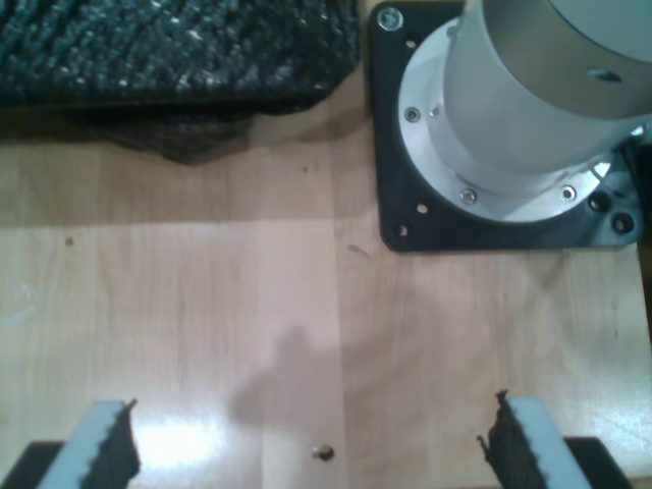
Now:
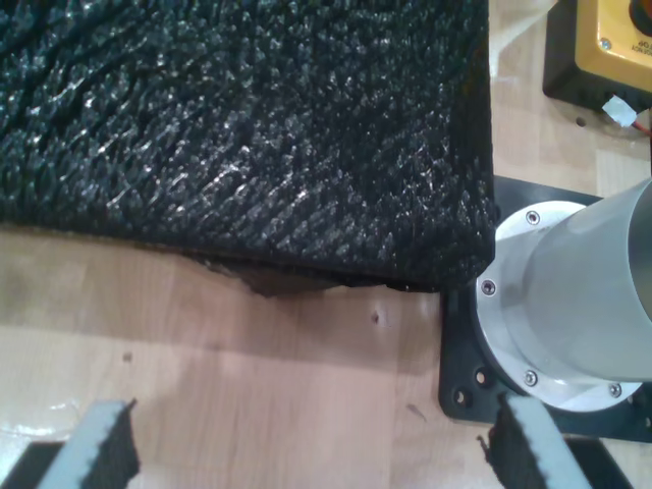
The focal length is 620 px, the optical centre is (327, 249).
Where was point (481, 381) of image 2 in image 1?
[423, 212]
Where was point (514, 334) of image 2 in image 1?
[445, 155]
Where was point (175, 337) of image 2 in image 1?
[110, 217]
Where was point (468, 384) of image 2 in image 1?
[409, 217]
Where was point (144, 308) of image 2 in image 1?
[76, 195]
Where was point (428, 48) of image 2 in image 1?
out of view
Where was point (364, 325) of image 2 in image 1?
[294, 177]
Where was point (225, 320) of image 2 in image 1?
[155, 194]
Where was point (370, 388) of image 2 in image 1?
[308, 236]
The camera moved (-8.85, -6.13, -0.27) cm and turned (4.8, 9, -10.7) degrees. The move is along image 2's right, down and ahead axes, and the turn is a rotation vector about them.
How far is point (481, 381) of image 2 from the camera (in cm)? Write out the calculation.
In image 1: (423, 212)
Lens distortion: small
Without the rotation = (423, 212) rotated by (-4.8, -9, 10.7) degrees = (326, 273)
Shift in x = 326 − 481 = -155 px
Pixels from centre = 326 − 327 = -1 px
Depth = (focal length × move right − pixels from centre × move ahead) ÷ shift = (620 × (-8.85) − (-1) × (-0.27)) ÷ (-155) = (-5487 − 0.27) ÷ (-155) = -5487.27 ÷ (-155) = 35.4 cm
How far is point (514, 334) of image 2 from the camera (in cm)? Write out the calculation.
In image 1: (445, 155)
Lens distortion: small
Without the rotation = (445, 155) rotated by (-4.8, -9, 10.7) degrees = (356, 223)
Shift in x = 356 − 514 = -158 px
Pixels from centre = 356 − 327 = 29 px
Depth = (focal length × move right − pixels from centre × move ahead) ÷ shift = (620 × (-8.85) − 29 × (-0.27)) ÷ (-158) = (-5487 − (-7.83)) ÷ (-158) = -5479.17 ÷ (-158) = 34.7 cm
